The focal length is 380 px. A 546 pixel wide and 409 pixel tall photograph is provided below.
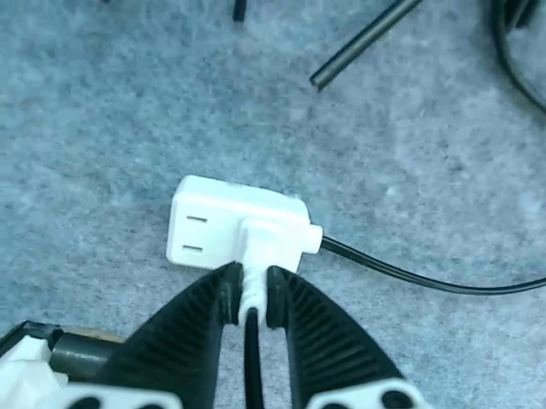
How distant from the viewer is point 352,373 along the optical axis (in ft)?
0.283

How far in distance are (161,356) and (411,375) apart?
0.443 ft

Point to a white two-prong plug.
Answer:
(275, 239)

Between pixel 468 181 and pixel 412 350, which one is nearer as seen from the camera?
pixel 468 181

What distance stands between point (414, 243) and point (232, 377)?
0.321ft

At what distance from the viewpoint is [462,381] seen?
0.186 m

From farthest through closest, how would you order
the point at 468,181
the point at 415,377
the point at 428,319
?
the point at 415,377 > the point at 428,319 > the point at 468,181

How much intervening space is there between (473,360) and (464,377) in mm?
13

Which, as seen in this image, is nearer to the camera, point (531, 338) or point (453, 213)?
point (453, 213)

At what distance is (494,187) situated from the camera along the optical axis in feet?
0.416

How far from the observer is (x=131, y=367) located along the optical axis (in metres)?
0.084

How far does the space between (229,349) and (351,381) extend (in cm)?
8.4

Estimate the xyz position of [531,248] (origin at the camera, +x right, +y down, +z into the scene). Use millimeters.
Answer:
(93, 16, 143)

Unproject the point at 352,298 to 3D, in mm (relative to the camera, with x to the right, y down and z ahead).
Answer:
(27, 36, 148)

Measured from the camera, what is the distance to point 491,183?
0.126 meters

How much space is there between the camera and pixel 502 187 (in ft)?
0.417

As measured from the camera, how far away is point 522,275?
151 millimetres

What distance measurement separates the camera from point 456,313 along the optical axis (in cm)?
15.8

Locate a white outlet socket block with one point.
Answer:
(203, 223)
